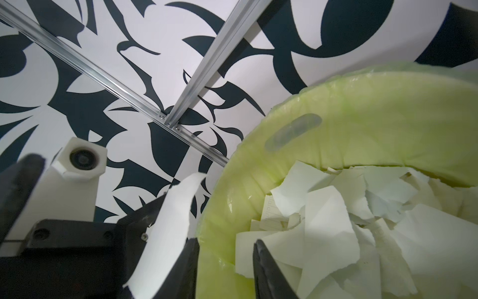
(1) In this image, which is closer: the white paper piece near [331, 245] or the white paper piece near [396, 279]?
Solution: the white paper piece near [396, 279]
